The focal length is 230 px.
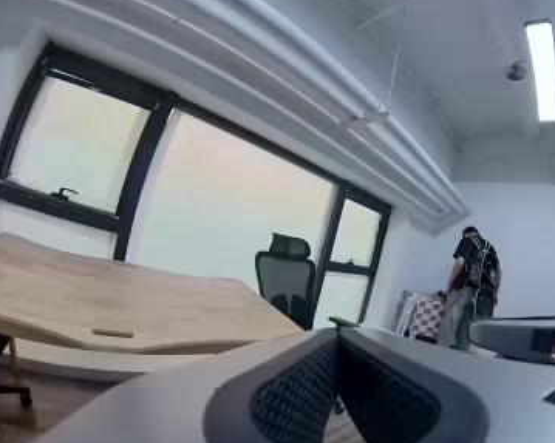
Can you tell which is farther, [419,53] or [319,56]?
[419,53]

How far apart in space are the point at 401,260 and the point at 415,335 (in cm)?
88.1

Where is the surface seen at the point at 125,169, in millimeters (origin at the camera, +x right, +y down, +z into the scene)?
(-964, -318, 1399)

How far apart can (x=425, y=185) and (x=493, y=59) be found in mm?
1526

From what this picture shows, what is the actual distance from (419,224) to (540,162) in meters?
1.89

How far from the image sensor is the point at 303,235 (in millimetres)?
2106

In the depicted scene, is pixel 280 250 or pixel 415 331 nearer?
pixel 280 250

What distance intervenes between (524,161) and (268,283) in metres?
3.47

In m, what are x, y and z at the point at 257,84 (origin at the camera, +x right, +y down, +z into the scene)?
(-0.157, -0.864, 1.373)

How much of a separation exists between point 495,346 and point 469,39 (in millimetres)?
2627

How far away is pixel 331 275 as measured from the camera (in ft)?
7.50

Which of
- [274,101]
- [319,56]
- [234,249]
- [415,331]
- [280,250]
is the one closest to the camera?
[319,56]

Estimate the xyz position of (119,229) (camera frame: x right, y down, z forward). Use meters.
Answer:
(-0.973, 0.050, 1.375)

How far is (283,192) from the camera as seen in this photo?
1.96m

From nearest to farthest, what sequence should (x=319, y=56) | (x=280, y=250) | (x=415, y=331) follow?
(x=319, y=56) < (x=280, y=250) < (x=415, y=331)

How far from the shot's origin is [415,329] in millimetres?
2005

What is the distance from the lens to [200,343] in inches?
26.94

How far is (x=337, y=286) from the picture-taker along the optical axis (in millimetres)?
2356

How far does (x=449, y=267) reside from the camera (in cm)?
252.8

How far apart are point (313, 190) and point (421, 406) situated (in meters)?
2.09

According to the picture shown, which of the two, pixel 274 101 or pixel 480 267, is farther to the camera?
pixel 480 267

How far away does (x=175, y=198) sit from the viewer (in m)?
1.58

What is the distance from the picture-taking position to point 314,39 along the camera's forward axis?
4.776ft
